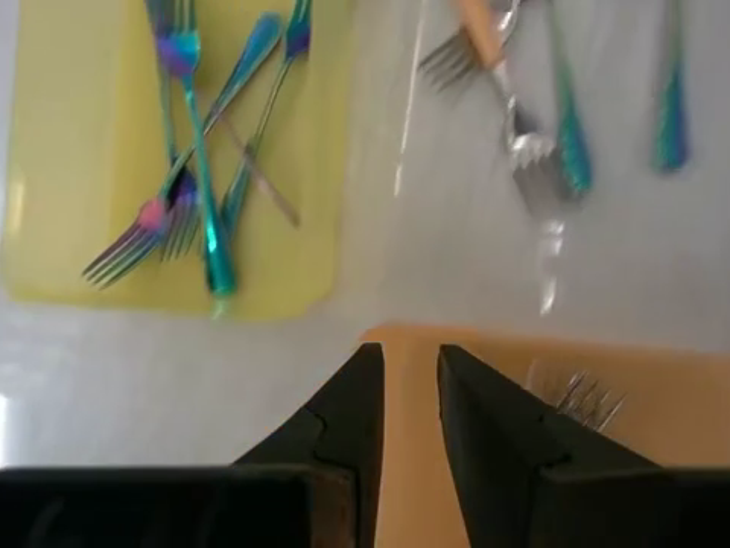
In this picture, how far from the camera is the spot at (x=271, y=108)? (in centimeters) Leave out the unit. 30.7
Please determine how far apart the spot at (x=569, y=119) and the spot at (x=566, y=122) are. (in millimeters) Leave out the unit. 2
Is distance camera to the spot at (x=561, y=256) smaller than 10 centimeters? nope
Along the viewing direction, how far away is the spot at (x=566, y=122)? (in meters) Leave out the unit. 0.262
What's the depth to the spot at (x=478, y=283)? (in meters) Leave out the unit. 0.272
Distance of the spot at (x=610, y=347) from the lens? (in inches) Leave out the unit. 10.0
